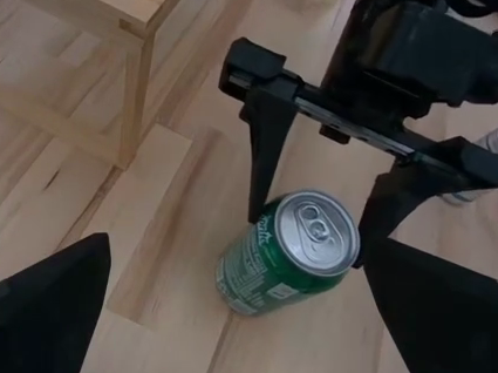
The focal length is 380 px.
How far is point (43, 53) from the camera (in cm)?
37.8
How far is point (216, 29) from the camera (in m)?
0.456
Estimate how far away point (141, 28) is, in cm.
20.3
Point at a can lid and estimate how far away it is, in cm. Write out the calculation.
Location: (315, 226)
Edge pixels: (297, 192), (338, 275)
Apparent span = √((338 − 297)² + (275 − 192)²) = 93 px
Actual span ≈ 5.3 cm
Distance = focal length × actual span / apparent span = 380 × 5.3 / 93 = 21.7 cm
